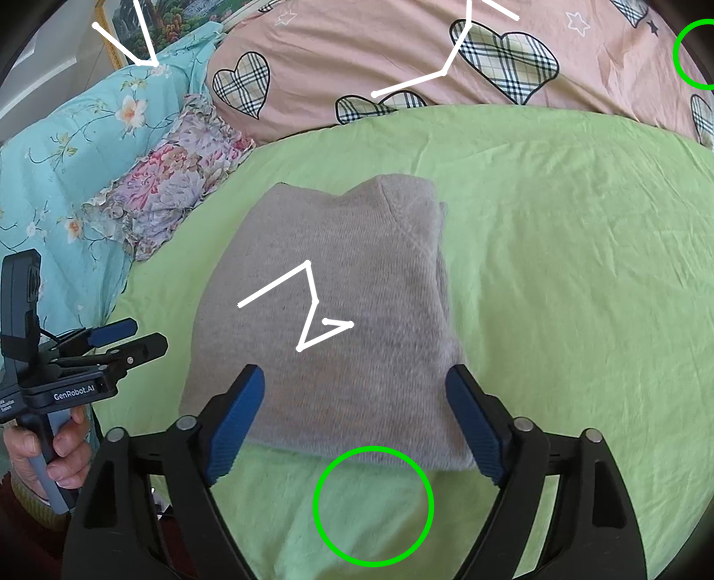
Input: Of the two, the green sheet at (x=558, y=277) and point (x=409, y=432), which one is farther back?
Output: the green sheet at (x=558, y=277)
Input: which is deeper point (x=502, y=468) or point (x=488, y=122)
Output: point (x=488, y=122)
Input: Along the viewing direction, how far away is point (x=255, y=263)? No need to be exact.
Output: 0.22 metres
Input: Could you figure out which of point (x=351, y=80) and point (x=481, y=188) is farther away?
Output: point (x=351, y=80)
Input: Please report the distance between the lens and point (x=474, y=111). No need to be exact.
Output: 0.39 metres
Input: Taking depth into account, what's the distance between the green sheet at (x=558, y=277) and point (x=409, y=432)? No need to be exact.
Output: 0.18 metres
